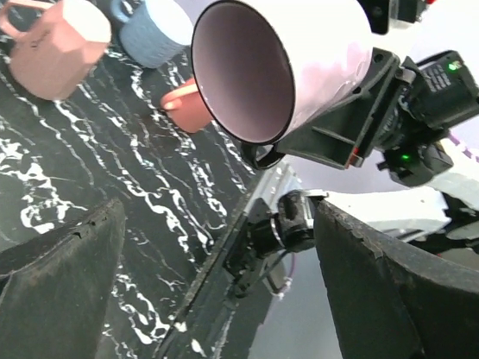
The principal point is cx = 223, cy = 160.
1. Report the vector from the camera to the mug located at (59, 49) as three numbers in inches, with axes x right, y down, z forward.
(-7.1, -4.8, 16.0)
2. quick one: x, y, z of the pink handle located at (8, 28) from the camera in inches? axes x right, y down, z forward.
(-10.2, -6.3, 17.5)
